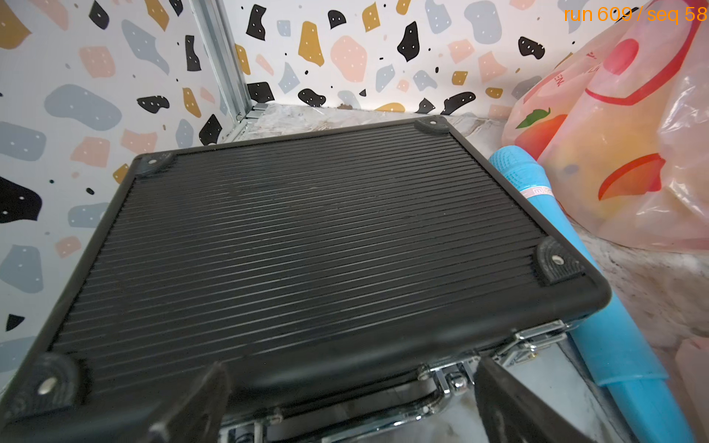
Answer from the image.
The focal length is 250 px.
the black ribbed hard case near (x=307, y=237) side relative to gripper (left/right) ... left
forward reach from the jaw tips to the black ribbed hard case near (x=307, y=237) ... 75 millimeters
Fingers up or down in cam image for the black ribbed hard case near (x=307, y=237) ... up
